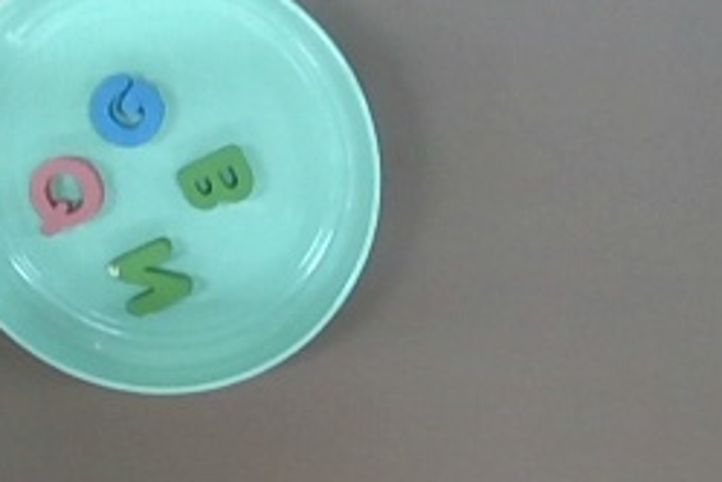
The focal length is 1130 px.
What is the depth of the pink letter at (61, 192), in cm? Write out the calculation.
True size ≈ 3.3 cm
Opposite edges: (36, 206), (101, 173)
Apparent size = √((101 − 36)² + (206 − 173)²) = 73 px
Depth = focal length × true size ÷ apparent size = 1130 × 3.3 ÷ 73 = 51.1 cm
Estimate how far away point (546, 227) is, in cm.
52.9
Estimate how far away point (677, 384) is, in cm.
55.6
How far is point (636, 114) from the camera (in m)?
0.514
